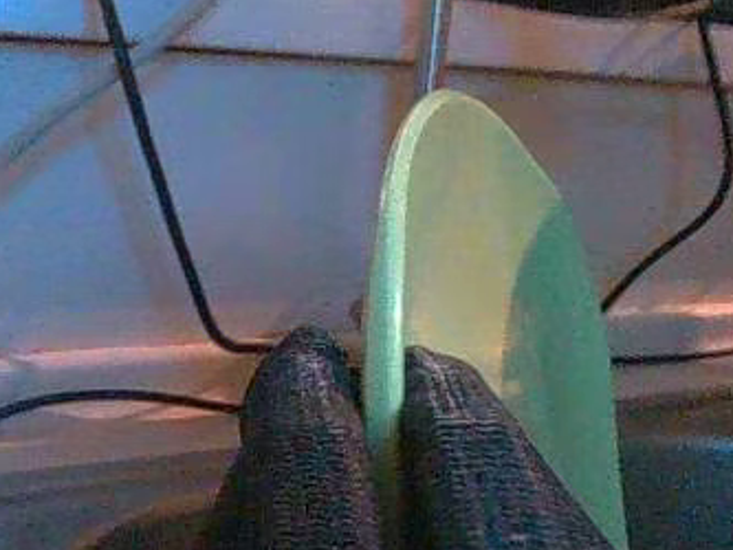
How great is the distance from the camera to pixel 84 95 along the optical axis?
0.45 meters

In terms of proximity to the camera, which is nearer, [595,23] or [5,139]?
[5,139]

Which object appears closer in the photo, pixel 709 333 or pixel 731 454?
pixel 731 454

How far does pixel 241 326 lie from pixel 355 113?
140 mm

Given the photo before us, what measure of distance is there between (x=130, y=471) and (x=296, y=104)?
0.719ft

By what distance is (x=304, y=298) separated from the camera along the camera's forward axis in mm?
531

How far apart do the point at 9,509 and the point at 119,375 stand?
114 millimetres

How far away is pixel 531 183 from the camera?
0.21m

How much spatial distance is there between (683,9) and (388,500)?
57.8 centimetres

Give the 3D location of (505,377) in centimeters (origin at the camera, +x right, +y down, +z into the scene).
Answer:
(3.2, 2.4, 20.8)

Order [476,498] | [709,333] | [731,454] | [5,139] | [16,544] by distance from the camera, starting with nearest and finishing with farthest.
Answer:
1. [476,498]
2. [16,544]
3. [5,139]
4. [731,454]
5. [709,333]

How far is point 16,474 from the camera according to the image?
0.42m

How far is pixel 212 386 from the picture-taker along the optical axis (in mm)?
506

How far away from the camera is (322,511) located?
0.06m

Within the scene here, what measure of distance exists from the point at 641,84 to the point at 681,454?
243 mm

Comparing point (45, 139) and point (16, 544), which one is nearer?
point (16, 544)

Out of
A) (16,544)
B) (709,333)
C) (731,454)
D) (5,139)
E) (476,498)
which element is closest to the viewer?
(476,498)

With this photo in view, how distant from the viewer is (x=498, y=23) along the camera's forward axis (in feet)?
1.70

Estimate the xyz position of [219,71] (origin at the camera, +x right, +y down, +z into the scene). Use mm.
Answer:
(-79, -108, 478)

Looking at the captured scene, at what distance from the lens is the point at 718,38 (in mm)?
604

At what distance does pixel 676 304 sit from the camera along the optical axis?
693 millimetres

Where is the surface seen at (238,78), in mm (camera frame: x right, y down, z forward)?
(-69, -106, 483)

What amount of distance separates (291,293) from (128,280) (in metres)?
0.10
